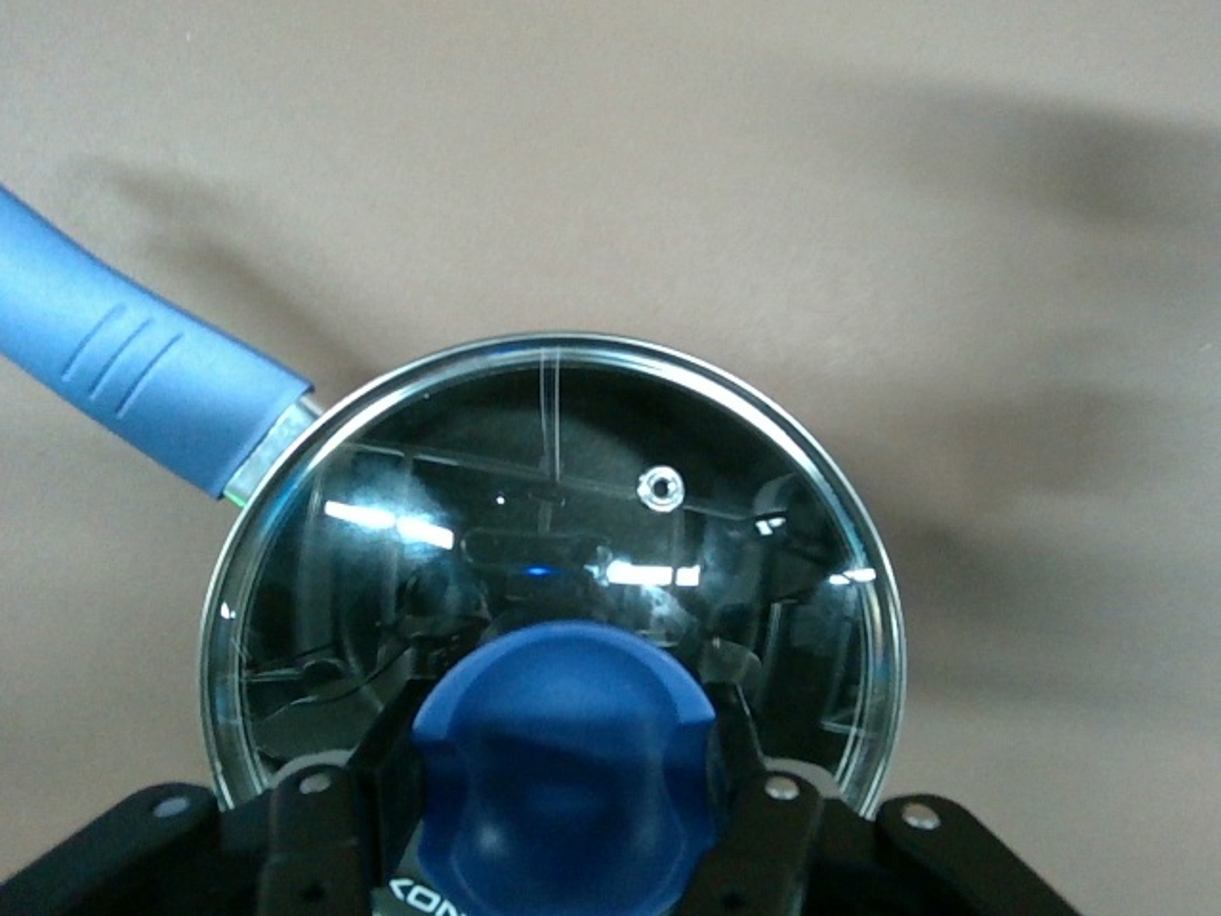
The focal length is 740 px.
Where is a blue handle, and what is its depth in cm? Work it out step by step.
Position in the image: (155, 373)
Endpoints: (79, 407), (151, 295)
Apparent size = √((151 − 79)² + (407 − 295)²) = 133 px
True size ≈ 3.0 cm
Distance = focal length × true size ÷ apparent size = 740 × 3.0 ÷ 133 = 16.7 cm
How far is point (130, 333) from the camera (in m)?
0.16
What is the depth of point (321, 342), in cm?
25.1
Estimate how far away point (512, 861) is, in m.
0.13
